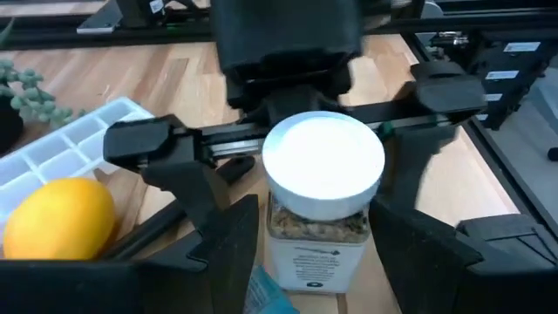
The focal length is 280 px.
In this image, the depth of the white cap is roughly 0.10 meters.
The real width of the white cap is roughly 0.04 meters.
